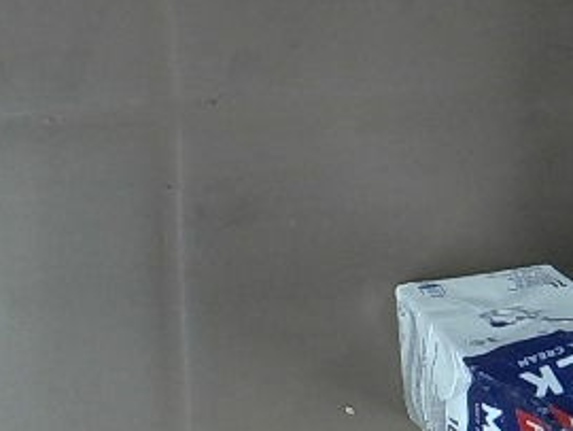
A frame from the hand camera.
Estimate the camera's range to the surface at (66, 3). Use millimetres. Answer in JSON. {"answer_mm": 435}
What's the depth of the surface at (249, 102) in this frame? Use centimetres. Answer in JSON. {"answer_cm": 45.4}
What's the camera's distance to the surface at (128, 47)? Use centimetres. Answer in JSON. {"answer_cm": 44.2}
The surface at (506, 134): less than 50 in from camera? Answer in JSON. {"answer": true}
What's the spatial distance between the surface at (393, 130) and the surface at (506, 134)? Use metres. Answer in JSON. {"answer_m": 0.052}
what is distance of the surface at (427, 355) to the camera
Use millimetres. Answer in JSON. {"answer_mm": 423}
